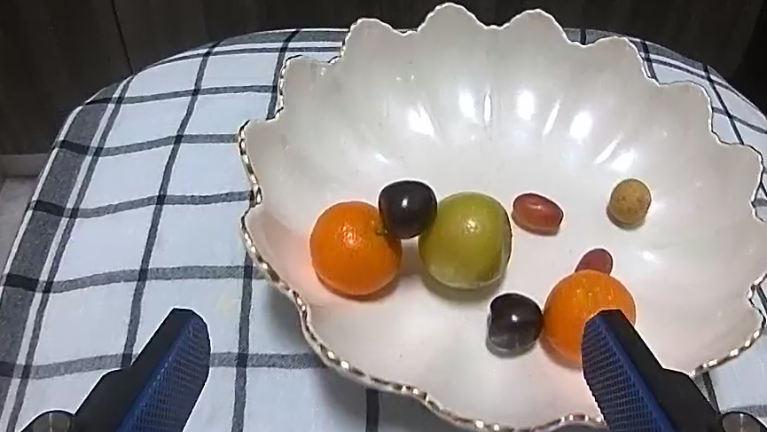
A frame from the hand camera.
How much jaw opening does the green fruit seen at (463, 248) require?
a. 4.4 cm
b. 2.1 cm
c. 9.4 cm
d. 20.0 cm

a.

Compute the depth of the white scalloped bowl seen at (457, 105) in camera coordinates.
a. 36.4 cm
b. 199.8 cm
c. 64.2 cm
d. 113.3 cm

a.

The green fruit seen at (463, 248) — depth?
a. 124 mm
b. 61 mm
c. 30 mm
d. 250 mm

d.

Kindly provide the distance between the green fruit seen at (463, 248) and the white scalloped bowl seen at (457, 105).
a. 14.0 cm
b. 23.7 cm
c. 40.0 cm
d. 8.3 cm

a.

